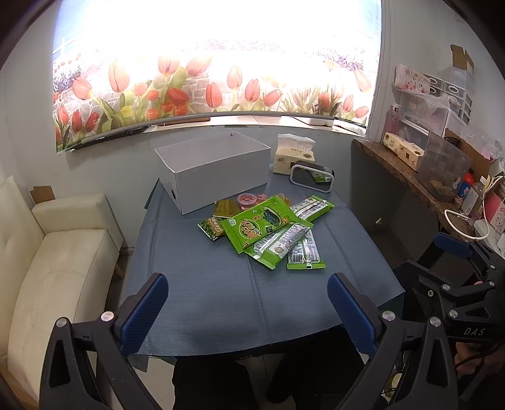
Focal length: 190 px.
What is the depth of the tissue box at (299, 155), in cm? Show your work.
Real span ~ 13.2 cm
Endpoints: (275, 152), (314, 158)
Span in the image = sqrt((314 - 275)**2 + (158 - 152)**2) = 39 px
Distance from the camera = focal length * real span / span in the image = 190 * 13.2 / 39 = 64.3 cm
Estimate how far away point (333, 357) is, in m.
0.311
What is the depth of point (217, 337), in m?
0.262
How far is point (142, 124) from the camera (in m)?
0.581
